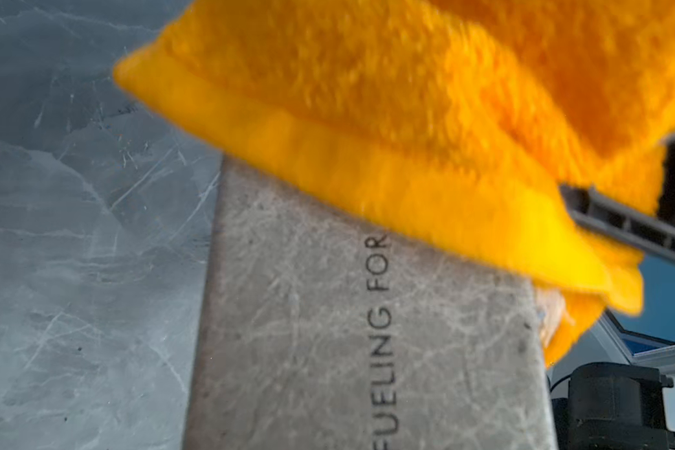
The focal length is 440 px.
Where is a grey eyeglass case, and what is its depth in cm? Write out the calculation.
Pixel: (360, 408)
Opposite edges: (189, 402), (548, 402)
Apparent span = 548 - 189 = 359 px
Physical span ≈ 6.2 cm
Depth = focal length · physical span / apparent span = 440 · 6.2 / 359 = 7.6 cm
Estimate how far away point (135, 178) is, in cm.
29.5
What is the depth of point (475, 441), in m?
0.073
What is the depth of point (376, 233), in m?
0.086
